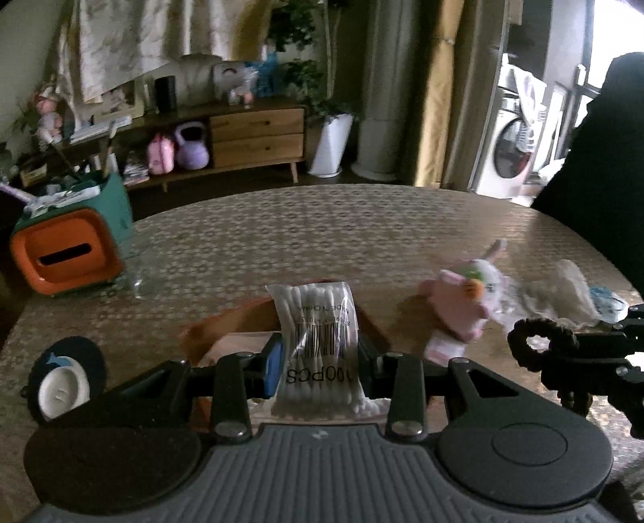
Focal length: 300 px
> Can you see the table? Yes or no?
yes
